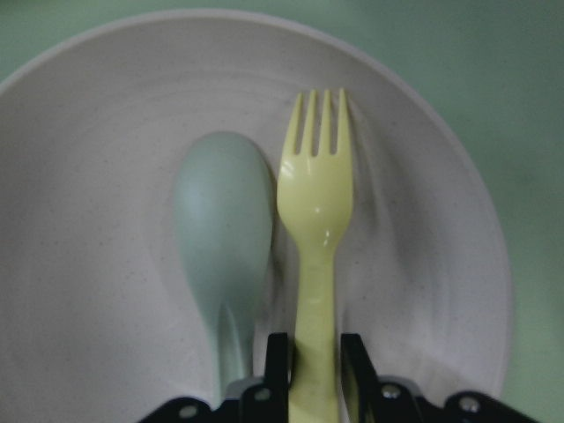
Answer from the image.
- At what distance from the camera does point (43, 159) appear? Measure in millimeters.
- around 147 millimeters
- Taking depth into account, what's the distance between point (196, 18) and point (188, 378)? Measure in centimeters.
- around 12.8 centimeters
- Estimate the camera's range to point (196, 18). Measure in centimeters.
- around 12.3 centimeters
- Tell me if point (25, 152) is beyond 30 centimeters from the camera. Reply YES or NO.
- NO
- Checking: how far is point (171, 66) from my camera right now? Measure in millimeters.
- around 135 millimeters
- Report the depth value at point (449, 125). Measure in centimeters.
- around 15.6 centimeters
